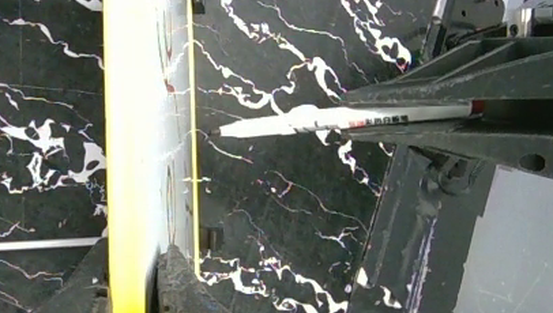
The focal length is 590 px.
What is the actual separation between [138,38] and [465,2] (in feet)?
1.831

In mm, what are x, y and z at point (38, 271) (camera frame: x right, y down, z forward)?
(-139, 68, 325)

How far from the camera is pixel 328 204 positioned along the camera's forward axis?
48.1 cm

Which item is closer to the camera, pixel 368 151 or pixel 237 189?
pixel 237 189

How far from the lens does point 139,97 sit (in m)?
0.104

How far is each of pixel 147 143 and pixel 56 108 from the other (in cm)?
26.5

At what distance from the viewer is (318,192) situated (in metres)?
0.476

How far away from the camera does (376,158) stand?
0.521 m

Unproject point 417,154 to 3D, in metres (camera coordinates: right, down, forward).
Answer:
(0.119, -0.001, 0.556)

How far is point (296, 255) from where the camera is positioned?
0.454m

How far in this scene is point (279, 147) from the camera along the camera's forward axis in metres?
0.456

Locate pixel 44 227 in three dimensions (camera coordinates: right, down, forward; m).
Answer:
(-0.137, 0.042, 0.331)

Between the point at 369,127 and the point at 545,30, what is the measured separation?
0.092m

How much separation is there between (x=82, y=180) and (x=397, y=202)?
285 millimetres

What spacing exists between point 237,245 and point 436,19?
0.307 m

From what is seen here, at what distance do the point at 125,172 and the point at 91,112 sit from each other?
27.5cm

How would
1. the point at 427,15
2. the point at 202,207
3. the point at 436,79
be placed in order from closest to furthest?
the point at 436,79, the point at 202,207, the point at 427,15

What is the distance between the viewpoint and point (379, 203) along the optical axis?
1.700ft

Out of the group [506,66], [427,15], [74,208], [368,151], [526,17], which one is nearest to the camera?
[506,66]

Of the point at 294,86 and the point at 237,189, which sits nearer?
the point at 237,189

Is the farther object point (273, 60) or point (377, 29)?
point (377, 29)

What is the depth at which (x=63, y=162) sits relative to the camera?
343 mm

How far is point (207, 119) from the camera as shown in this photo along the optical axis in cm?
41.6
